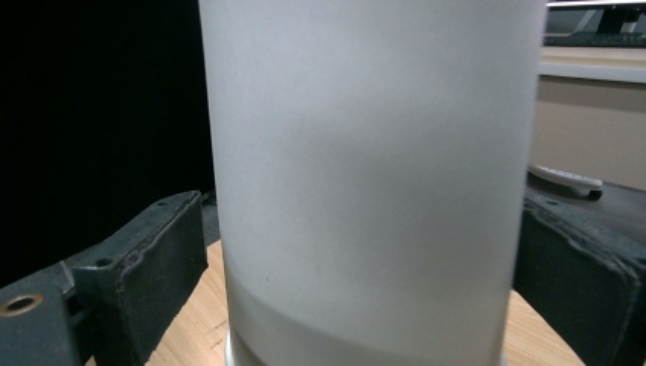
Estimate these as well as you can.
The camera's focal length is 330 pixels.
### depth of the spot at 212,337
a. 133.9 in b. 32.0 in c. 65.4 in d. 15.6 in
d

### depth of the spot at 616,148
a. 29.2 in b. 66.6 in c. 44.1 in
c

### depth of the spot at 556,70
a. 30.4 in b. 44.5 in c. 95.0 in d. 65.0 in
b

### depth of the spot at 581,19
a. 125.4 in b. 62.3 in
b

